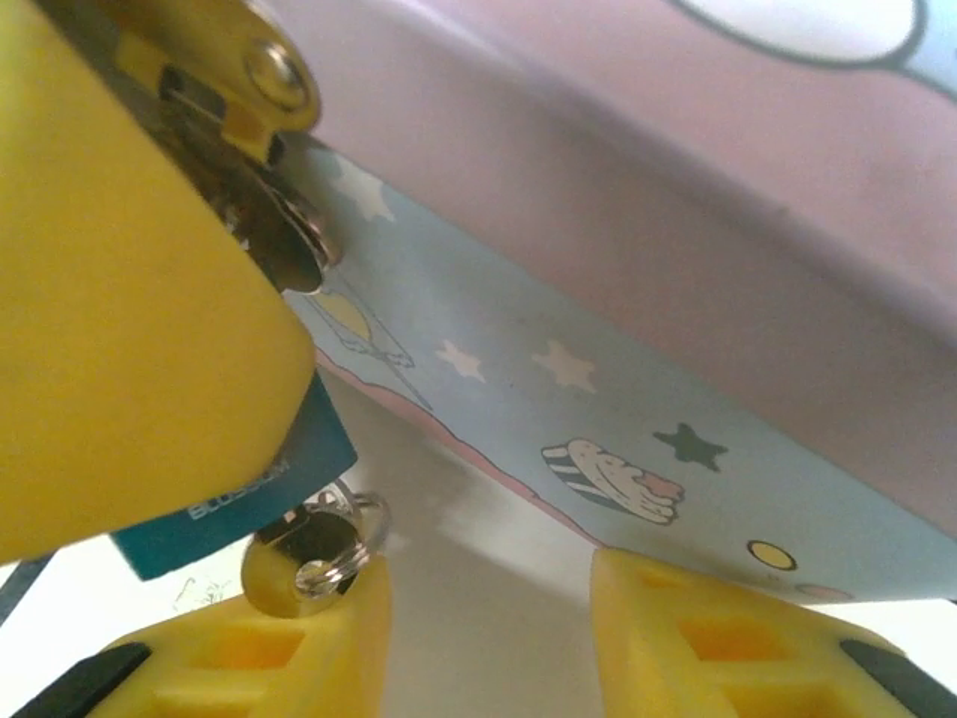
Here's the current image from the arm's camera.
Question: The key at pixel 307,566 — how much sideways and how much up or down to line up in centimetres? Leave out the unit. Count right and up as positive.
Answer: (-2.2, 2.1)

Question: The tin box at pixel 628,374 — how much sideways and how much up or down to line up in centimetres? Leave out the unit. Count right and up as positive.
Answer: (1.1, 4.8)

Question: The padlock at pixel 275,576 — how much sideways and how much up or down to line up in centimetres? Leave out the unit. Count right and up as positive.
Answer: (-2.5, 2.0)

